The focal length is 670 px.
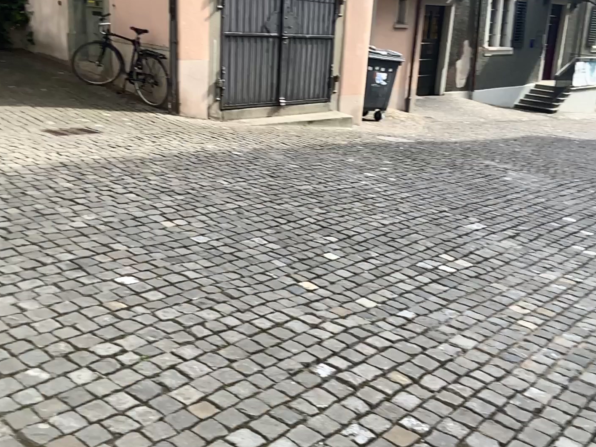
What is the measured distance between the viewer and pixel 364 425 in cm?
240

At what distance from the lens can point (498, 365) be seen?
9.78 feet

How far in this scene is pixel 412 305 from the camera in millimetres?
3593

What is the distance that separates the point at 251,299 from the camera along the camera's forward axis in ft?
11.1

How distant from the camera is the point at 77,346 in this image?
2.72m

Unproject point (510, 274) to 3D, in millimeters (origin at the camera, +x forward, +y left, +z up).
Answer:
(4295, -1367, -324)

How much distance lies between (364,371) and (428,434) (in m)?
0.45

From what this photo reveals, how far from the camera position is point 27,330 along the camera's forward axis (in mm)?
2800

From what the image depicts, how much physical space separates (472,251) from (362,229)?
0.80 m

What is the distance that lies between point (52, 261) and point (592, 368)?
8.96 ft

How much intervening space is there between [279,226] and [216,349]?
197cm

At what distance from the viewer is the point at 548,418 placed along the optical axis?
8.49ft

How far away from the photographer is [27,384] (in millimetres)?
2426

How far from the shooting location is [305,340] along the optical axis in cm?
301

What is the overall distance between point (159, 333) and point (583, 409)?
1776 millimetres

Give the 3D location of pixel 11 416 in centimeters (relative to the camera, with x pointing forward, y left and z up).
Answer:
(224, 95, -64)

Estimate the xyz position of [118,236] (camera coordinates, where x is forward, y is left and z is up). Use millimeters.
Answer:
(4077, 1082, -75)
